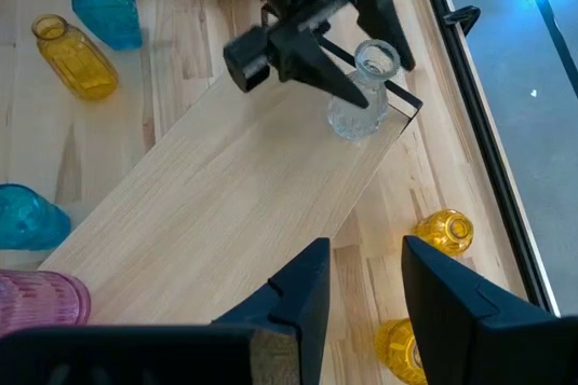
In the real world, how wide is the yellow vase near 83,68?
Around 57 mm.

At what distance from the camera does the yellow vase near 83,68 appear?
Around 447 mm.

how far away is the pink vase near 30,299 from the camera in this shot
Around 224 mm.

